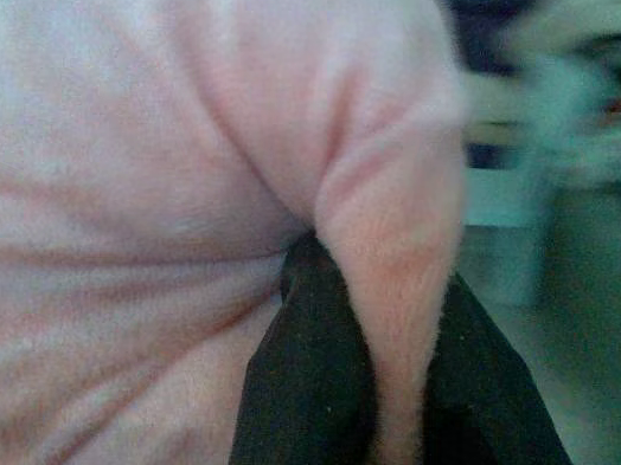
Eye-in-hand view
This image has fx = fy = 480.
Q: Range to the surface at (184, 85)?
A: Roughly 84 mm from the viewpoint.
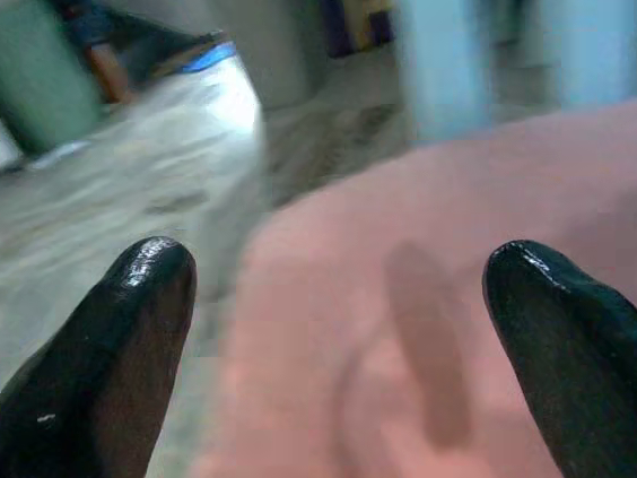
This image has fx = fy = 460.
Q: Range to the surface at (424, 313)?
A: Roughly 177 mm from the viewpoint.
